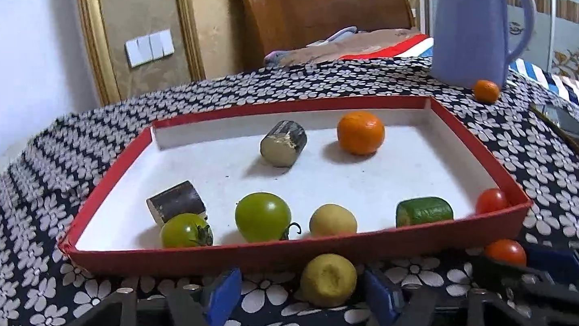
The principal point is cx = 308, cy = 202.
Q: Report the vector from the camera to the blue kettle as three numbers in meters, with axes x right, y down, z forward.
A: (0.293, -0.289, 0.410)
